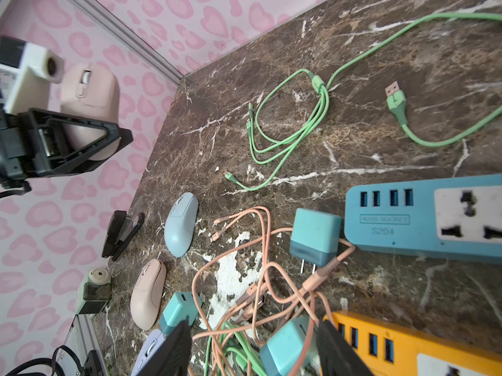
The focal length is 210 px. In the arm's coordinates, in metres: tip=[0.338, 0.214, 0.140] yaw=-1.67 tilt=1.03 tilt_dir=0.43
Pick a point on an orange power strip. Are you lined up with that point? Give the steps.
Orange power strip: pixel (397, 350)
Spot straight below the gripper: (351, 293)
Offset right in the picture ~ 0.035 m
Offset up in the picture ~ -0.030 m
Picture right, in the arm's axes = (cos(yaw), sin(yaw)) = (cos(-1.67), sin(-1.67)) = (-0.099, -0.995)
Picture up, in the arm's axes = (-sin(yaw), cos(yaw)) = (0.995, -0.099)
Move = offset right * picture right + offset up * picture up = 0.035 * (-0.099, -0.995) + (-0.030) * (0.995, -0.099) = (-0.033, -0.032) m
Target = tip + move = (0.338, 0.214) + (-0.033, -0.032) = (0.305, 0.182) m
Length of the move = sqrt((-0.033)**2 + (-0.032)**2) = 0.046 m
Lined up (within 0.02 m)? 0.046 >= 0.02, so no
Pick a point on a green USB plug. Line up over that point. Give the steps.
Green USB plug: pixel (397, 102)
Spot straight below the gripper: (351, 293)
Offset right in the picture ~ 0.071 m
Offset up in the picture ~ 0.165 m
Picture right, in the arm's axes = (cos(yaw), sin(yaw)) = (cos(-1.67), sin(-1.67)) = (-0.099, -0.995)
Picture up, in the arm's axes = (-sin(yaw), cos(yaw)) = (0.995, -0.099)
Move = offset right * picture right + offset up * picture up = 0.071 * (-0.099, -0.995) + 0.165 * (0.995, -0.099) = (0.157, -0.087) m
Target = tip + move = (0.338, 0.214) + (0.157, -0.087) = (0.495, 0.127) m
Length of the move = sqrt(0.157**2 + (-0.087)**2) = 0.179 m
Already lined up (within 0.02 m)? 0.179 >= 0.02, so no
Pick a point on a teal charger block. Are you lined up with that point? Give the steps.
Teal charger block: pixel (315, 234)
Spot straight below the gripper: (351, 293)
Offset right in the picture ~ -0.016 m
Offset up in the picture ~ 0.049 m
Picture right, in the arm's axes = (cos(yaw), sin(yaw)) = (cos(-1.67), sin(-1.67)) = (-0.099, -0.995)
Picture up, in the arm's axes = (-sin(yaw), cos(yaw)) = (0.995, -0.099)
Move = offset right * picture right + offset up * picture up = -0.016 * (-0.099, -0.995) + 0.049 * (0.995, -0.099) = (0.050, 0.011) m
Target = tip + move = (0.338, 0.214) + (0.050, 0.011) = (0.388, 0.225) m
Length of the move = sqrt(0.050**2 + 0.011**2) = 0.051 m
Lined up (within 0.02 m)? 0.051 >= 0.02, so no
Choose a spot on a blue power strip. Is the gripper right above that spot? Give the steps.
Blue power strip: pixel (485, 218)
Spot straight below the gripper: (351, 293)
Offset right in the picture ~ 0.097 m
Offset up in the picture ~ 0.045 m
Picture right, in the arm's axes = (cos(yaw), sin(yaw)) = (cos(-1.67), sin(-1.67)) = (-0.099, -0.995)
Picture up, in the arm's axes = (-sin(yaw), cos(yaw)) = (0.995, -0.099)
Move = offset right * picture right + offset up * picture up = 0.097 * (-0.099, -0.995) + 0.045 * (0.995, -0.099) = (0.035, -0.101) m
Target = tip + move = (0.338, 0.214) + (0.035, -0.101) = (0.373, 0.113) m
Length of the move = sqrt(0.035**2 + (-0.101)**2) = 0.107 m
Lined up (within 0.02 m)? 0.107 >= 0.02, so no
